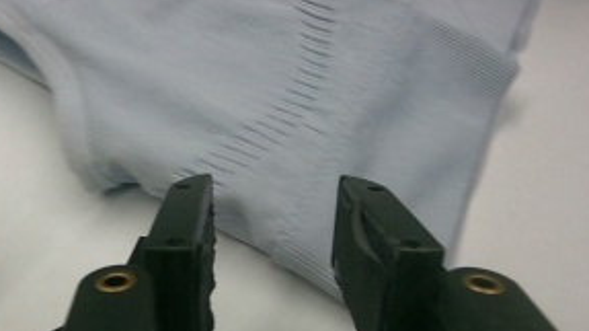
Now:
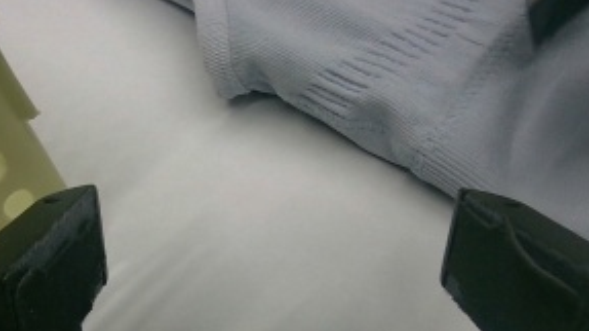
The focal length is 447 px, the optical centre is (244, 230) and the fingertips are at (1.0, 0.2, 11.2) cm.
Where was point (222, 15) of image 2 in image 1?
[82, 115]
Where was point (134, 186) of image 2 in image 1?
[9, 293]
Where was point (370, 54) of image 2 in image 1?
[225, 149]
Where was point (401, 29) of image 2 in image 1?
[252, 121]
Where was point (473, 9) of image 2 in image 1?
[316, 97]
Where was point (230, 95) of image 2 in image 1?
[100, 190]
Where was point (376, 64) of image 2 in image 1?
[230, 159]
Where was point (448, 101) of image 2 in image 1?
[297, 192]
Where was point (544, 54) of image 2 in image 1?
[380, 135]
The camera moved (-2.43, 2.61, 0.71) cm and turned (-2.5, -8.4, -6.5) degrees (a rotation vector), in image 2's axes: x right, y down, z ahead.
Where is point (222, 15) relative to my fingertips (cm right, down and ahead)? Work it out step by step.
Match in image 1: (82, 115)
Lens distortion: small
With the camera's turn undone = (82, 115) rotated by (2.5, 8.4, 6.5) degrees = (166, 85)
Shift in y = 85 - 15 = 70 px
Pixels from centre = 85 - 230 = -145 px
Depth = (focal length * move down - pixels from centre * move ahead) / shift = (447 * 2.61 - (-145) * 0.71) / 70 = (1166.67 - (-102.95)) / 70 = 1269.62 / 70 = 18.1 cm
Right of the camera = (x - centre x) * depth / focal length = (222 - 244) * 18.1 / 447 = -0.9 cm
Down from the camera = (y - centre y) * depth / focal length = (15 - 230) * 18.1 / 447 = -8.7 cm
From the fingertips = (right, down, depth) - fingertips = (-0.9, -8.7, 18.1) - (1.0, 0.2, 11.2) = (-1.9, -8.9, 6.9) cm
If I closed now, would that point be between the fingertips? no
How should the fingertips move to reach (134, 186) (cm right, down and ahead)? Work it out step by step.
Match in image 1: (9, 293)
Lens distortion: small
With the camera's turn undone = (9, 293) rotated by (2.5, 8.4, 6.5) degrees = (84, 248)
Shift in y = 248 - 186 = 62 px
Pixels from centre = 248 - 230 = 18 px
Depth = (focal length * move down - pixels from centre * move ahead) / shift = (447 * 2.61 - 18 * 0.71) / 62 = (1166.67 - 12.78) / 62 = 1153.89 / 62 = 18.6 cm
Right of the camera = (x - centre x) * depth / focal length = (134 - 244) * 18.6 / 447 = -4.6 cm
Down from the camera = (y - centre y) * depth / focal length = (186 - 230) * 18.6 / 447 = -1.8 cm
From the fingertips = (right, down, depth) - fingertips = (-4.6, -1.8, 18.6) - (1.0, 0.2, 11.2) = (-5.6, -2.0, 7.4) cm
If I closed now, would that point be between the fingertips? no
